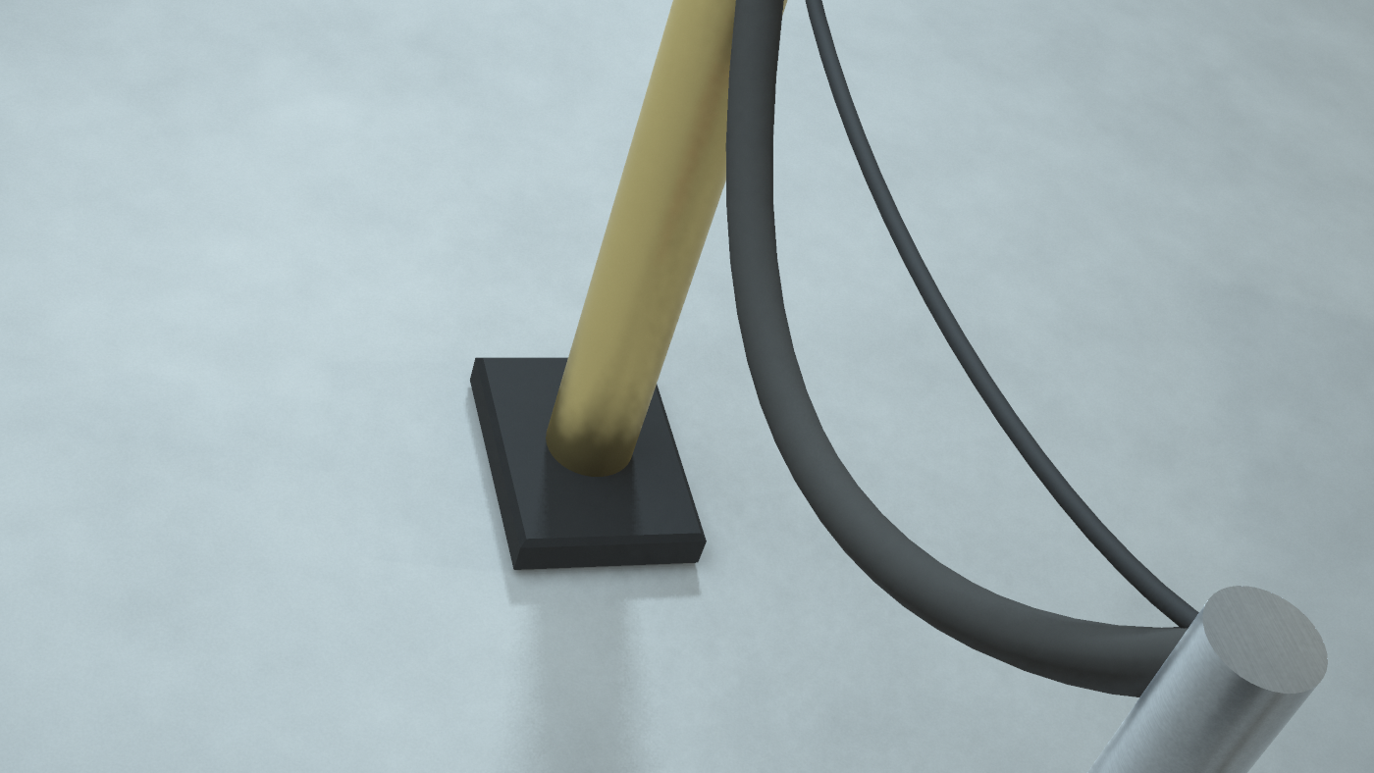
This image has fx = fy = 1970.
Question: Identify the one closer to the camera: point column 559, row 541 or point column 694, row 297.
Answer: point column 559, row 541

Question: Is point column 683, row 544 less than 10 inches away from where the picture was taken? Write 1 for yes and 0 for no.
Answer: 0

Question: Quick one: depth of point column 1136, row 413 (inches)?
Answer: 30

Question: Give me the depth of point column 319, row 31. Use inches.
Answer: 31

Question: Along the viewing direction, how far away is point column 1173, row 459 (inches)?
Answer: 29

Question: Please tell me the depth of point column 801, row 468 as seen from the camera. Use inches.
Answer: 18

